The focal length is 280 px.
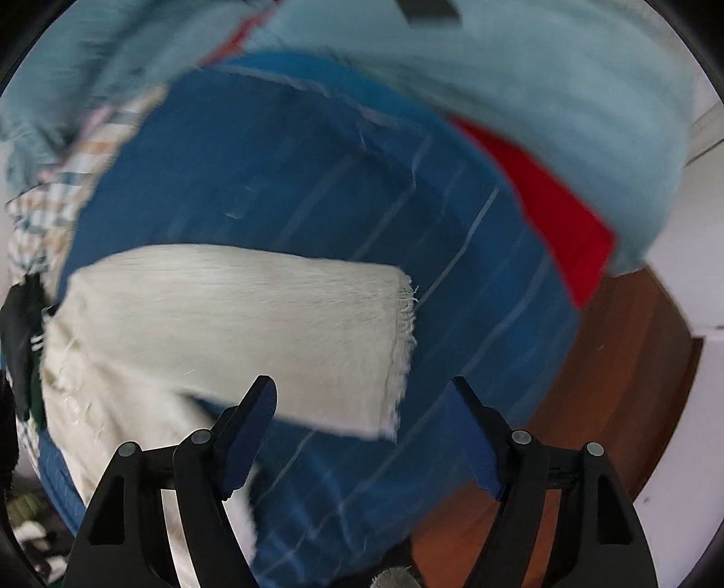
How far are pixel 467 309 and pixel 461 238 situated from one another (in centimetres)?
4.9

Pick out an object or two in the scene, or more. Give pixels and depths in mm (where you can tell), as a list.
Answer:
- wooden floor (611, 385)
- light blue blanket (543, 100)
- bedspread (317, 181): 192 mm

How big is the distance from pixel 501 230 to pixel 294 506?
25.8 cm

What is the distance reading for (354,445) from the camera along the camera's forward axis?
6.94 inches

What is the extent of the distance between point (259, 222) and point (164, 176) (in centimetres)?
15.2

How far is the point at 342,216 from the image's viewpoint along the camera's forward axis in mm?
189

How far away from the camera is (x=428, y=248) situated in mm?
182

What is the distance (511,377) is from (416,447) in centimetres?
8.1

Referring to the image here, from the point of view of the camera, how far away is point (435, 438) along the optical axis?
0.172 metres

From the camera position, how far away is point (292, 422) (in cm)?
17.9

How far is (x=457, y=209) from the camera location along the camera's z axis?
7.09 inches

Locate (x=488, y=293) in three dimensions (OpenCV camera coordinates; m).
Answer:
(0.088, -0.009, 0.175)

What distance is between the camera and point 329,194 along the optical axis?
0.191m

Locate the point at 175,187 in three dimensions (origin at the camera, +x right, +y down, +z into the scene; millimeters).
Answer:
(-180, -118, 212)

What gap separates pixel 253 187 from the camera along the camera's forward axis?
19.8cm
